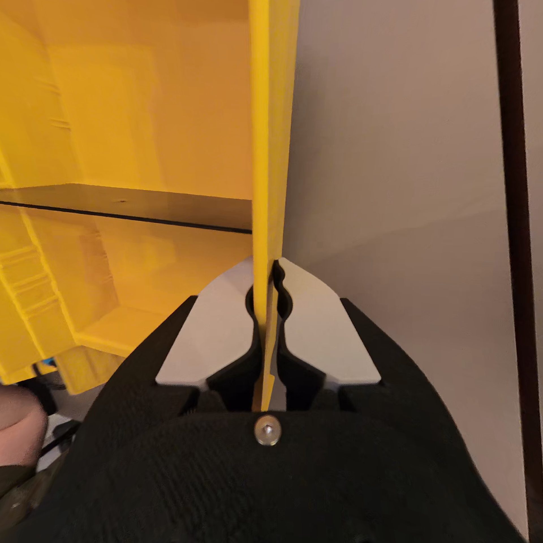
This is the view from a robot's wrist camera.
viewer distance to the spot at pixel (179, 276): 7.9 in.
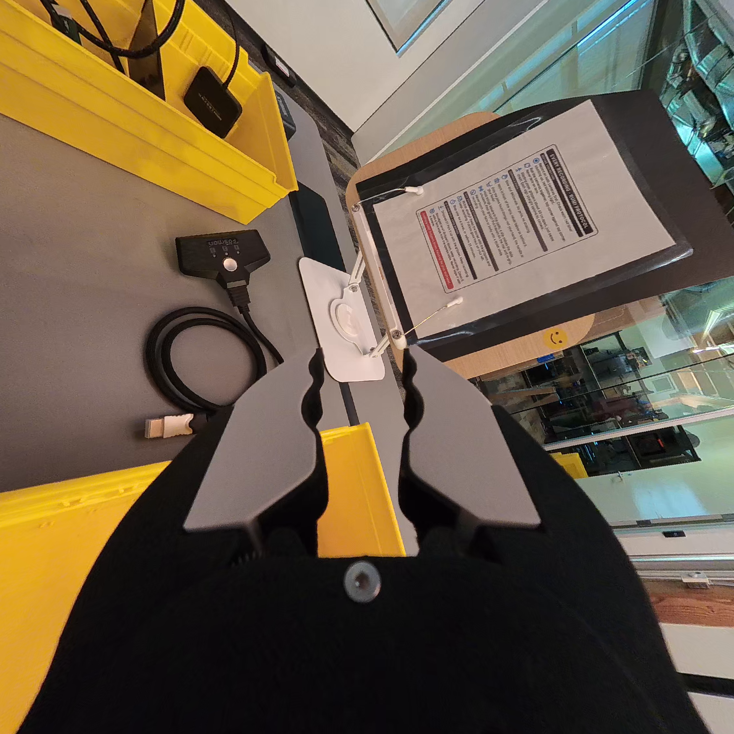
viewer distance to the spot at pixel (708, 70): 98.2 in.
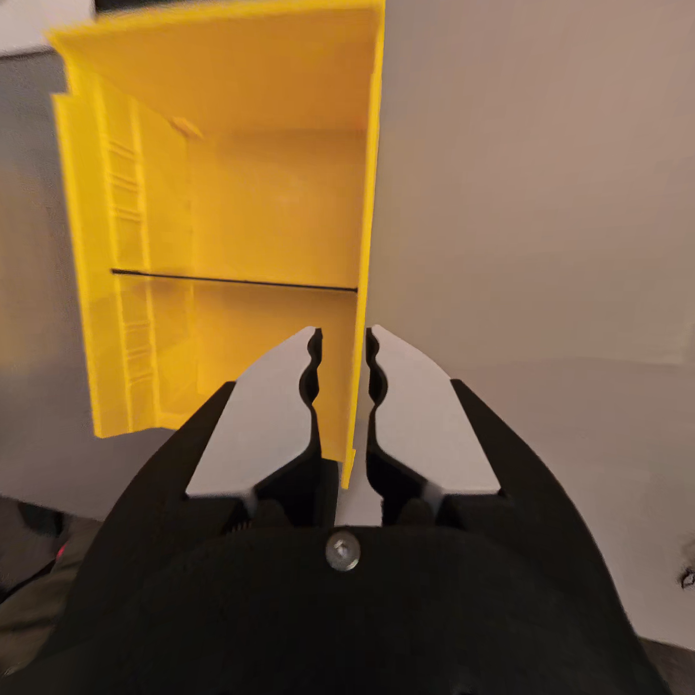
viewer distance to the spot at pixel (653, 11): 7.7 in.
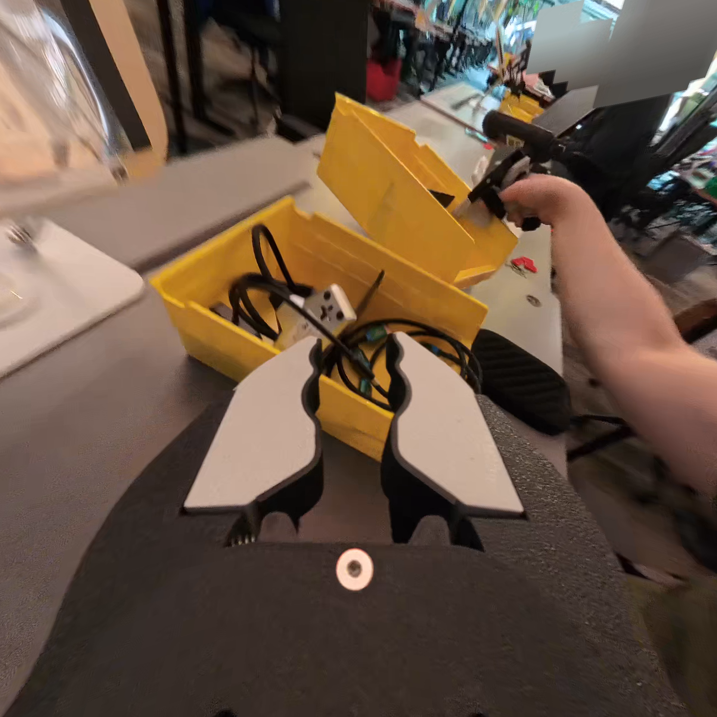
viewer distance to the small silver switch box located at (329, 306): 9.9 in.
